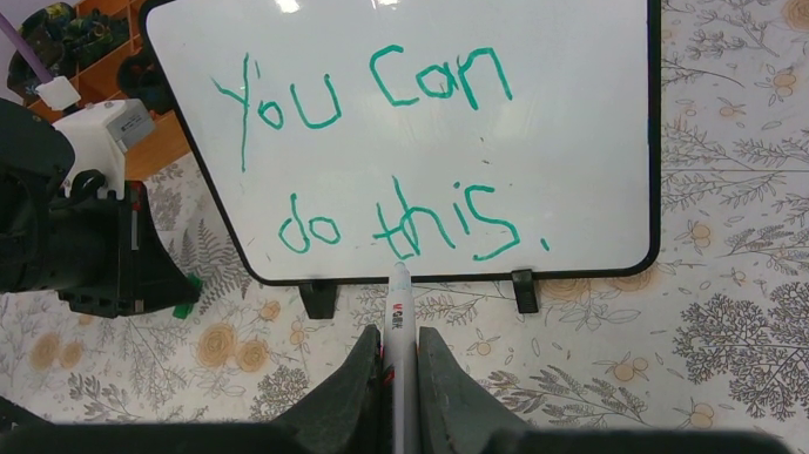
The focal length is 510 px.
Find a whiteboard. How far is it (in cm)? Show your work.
Position in the image: (417, 124)
Endpoints: (188, 135), (654, 135)
Size in the image = 654 - 188 = 466 px
Real size ~ 29.4 cm
Distance = focal length * real size / size in the image = 510 * 29.4 / 466 = 32.2 cm
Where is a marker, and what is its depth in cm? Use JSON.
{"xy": [403, 351], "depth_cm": 12.2}
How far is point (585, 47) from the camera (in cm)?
24.6
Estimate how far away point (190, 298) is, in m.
0.449
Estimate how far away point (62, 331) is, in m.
0.507
